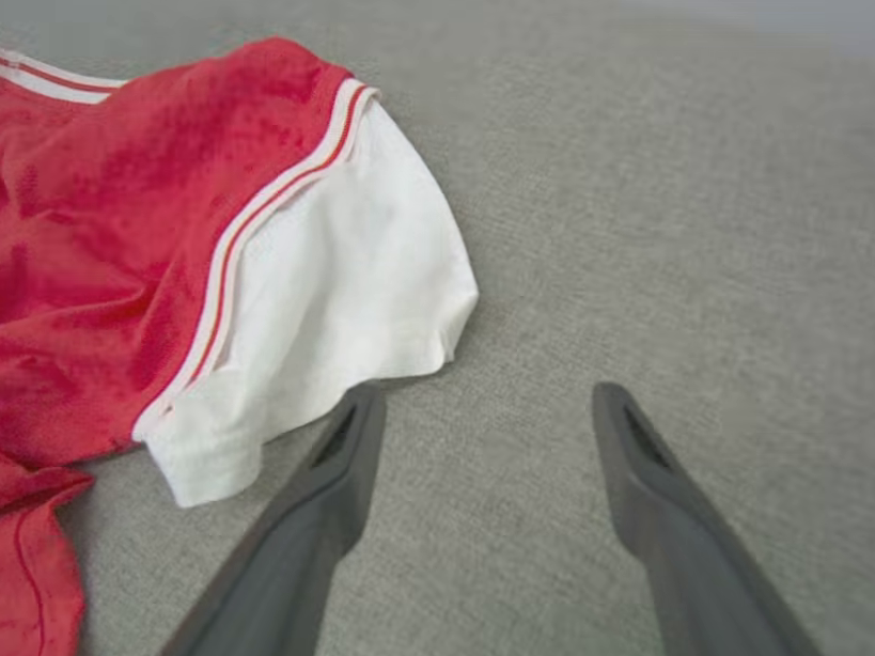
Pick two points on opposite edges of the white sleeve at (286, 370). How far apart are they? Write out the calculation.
Physical size ≈ 12.9 cm
Endpoints: (175, 496), (442, 195)
Size in the image = √((442 − 175)² + (496 − 195)²) = 402 px
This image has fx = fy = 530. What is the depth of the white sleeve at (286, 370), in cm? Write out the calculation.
Depth = focal length × physical size / size in the image = 530 × 12.9 / 402 = 17.0 cm
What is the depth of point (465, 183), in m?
0.206
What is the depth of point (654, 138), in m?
0.210
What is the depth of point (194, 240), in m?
0.193
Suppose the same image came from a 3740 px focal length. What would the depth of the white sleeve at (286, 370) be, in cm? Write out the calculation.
Depth = focal length × physical size / size in the image = 3740 × 12.9 / 402 = 120.0 cm
